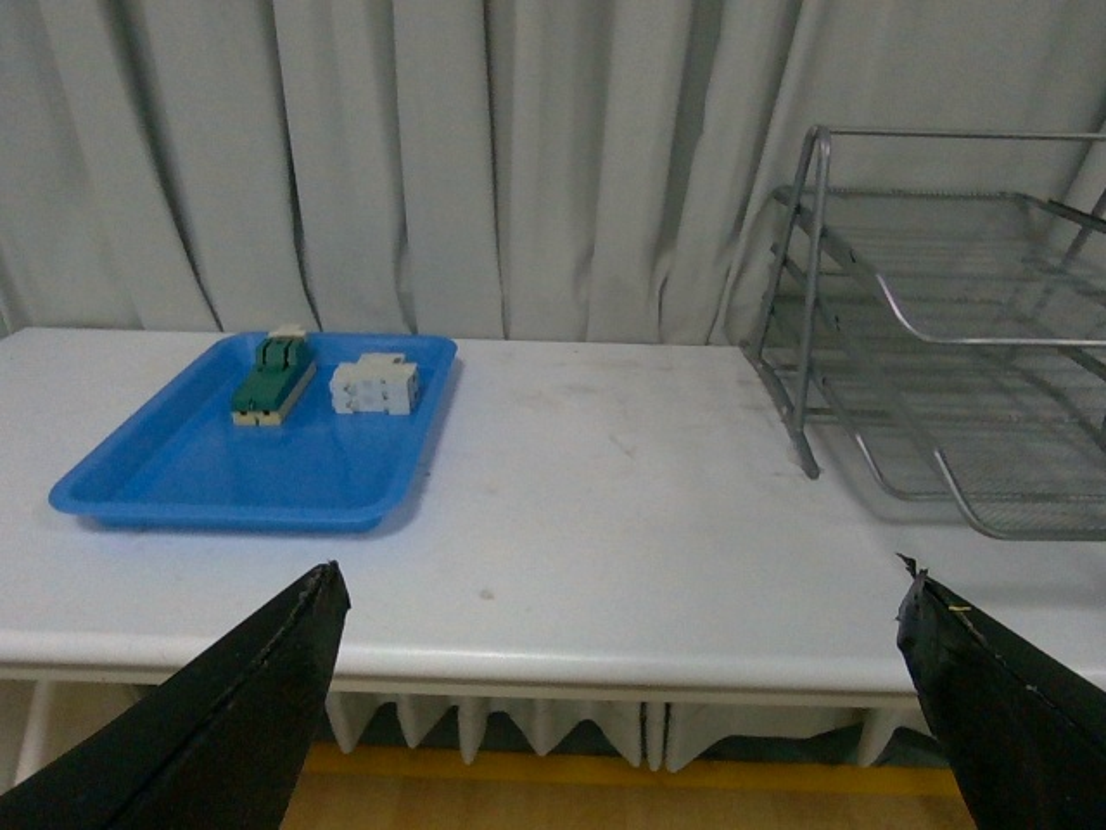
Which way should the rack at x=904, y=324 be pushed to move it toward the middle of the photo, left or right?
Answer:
Left.
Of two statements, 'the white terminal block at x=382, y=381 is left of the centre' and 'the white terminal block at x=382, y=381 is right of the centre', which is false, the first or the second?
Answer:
The second.
